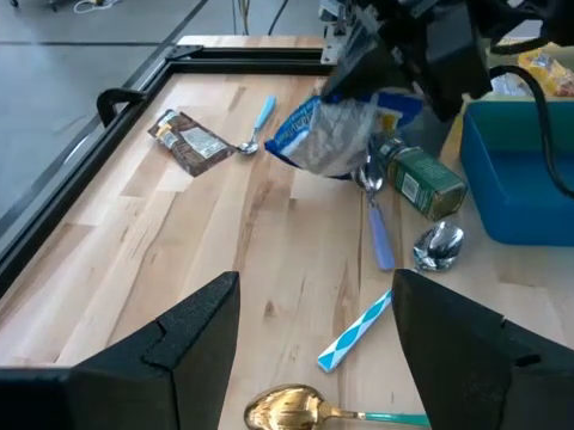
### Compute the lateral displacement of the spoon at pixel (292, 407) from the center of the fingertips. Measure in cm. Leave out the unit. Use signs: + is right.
-0.4

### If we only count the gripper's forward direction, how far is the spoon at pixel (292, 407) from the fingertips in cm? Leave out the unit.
12.6

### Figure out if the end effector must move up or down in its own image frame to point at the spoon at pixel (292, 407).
down

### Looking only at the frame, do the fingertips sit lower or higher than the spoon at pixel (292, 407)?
higher

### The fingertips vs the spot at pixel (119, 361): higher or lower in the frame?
higher

